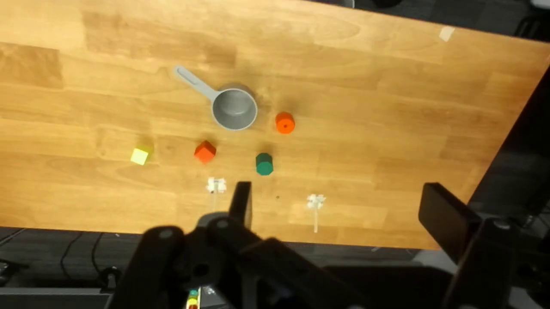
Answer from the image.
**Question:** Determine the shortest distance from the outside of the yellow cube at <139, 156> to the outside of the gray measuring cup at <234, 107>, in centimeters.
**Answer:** 16.8 centimetres.

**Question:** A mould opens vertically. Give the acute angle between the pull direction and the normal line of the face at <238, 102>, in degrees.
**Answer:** 2°.

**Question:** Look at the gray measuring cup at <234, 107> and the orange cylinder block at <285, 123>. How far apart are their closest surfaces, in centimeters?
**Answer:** 4.2 centimetres.

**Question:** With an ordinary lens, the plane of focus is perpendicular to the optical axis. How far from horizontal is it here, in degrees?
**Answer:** 31°.

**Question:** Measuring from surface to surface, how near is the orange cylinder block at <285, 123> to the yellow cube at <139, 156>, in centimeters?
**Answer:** 27.4 centimetres.

